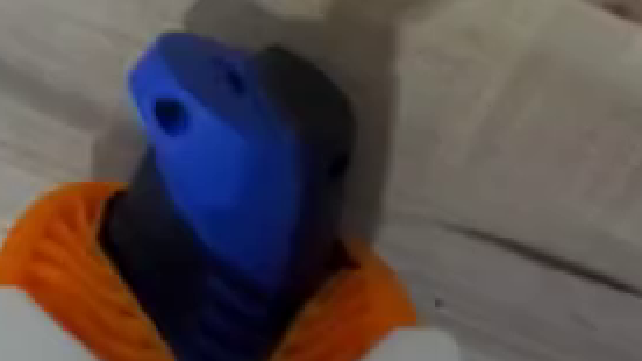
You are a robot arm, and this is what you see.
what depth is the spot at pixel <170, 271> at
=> ~18.0 centimeters
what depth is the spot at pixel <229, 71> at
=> ~16.5 centimeters
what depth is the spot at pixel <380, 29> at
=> ~18.0 centimeters
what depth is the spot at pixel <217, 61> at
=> ~16.5 centimeters
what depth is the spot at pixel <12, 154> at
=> ~19.9 centimeters
